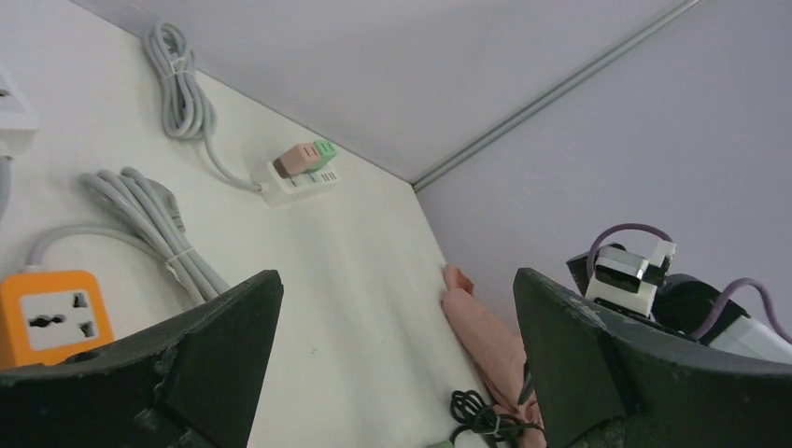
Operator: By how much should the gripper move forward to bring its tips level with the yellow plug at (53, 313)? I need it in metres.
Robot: 0.030 metres.
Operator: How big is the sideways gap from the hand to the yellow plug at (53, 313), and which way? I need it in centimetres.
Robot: Left by 20.3 centimetres.
